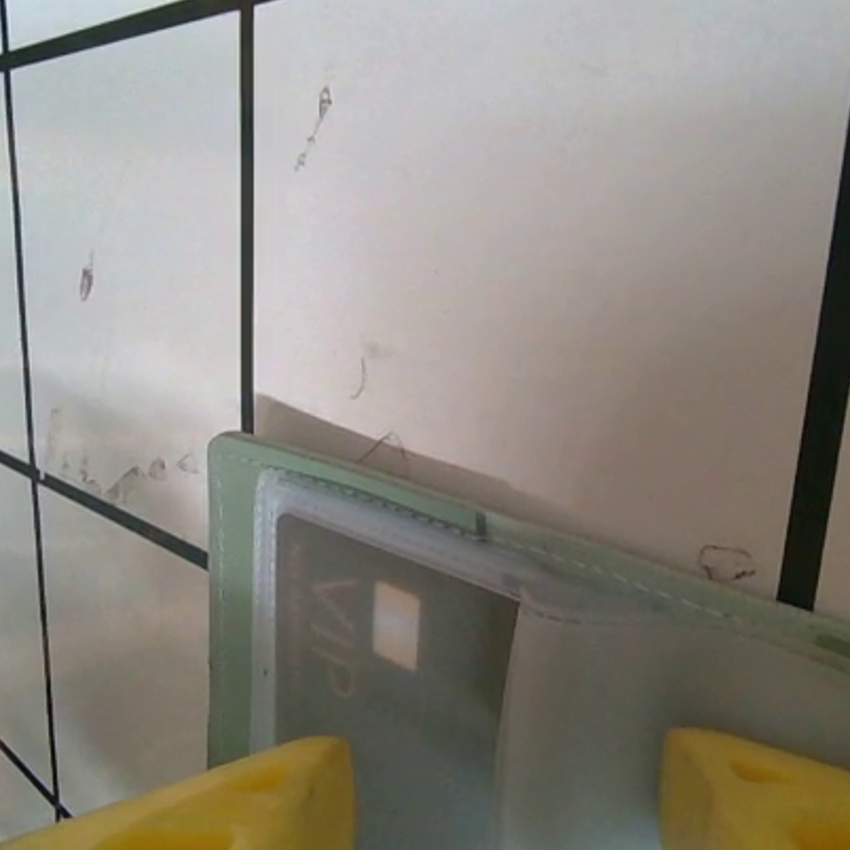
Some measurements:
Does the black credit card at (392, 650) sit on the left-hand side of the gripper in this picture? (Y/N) Y
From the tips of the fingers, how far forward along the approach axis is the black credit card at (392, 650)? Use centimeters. 2.9
